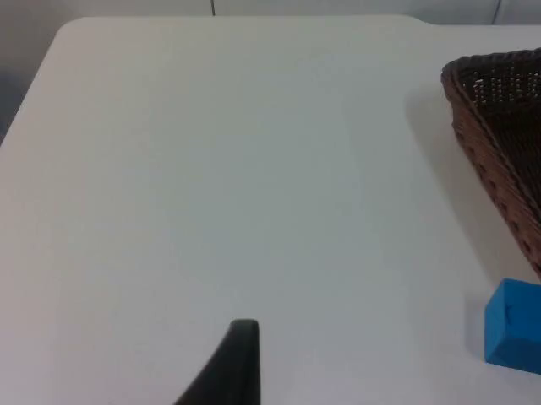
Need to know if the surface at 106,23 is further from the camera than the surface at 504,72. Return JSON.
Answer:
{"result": true}
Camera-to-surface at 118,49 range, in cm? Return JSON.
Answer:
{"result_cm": 68.8}
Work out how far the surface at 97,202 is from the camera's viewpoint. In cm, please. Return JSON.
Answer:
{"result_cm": 51.9}
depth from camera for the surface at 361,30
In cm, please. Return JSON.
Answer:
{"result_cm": 71.0}
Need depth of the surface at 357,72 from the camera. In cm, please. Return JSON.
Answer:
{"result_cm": 65.2}
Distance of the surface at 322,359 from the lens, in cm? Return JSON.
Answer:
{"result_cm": 41.2}
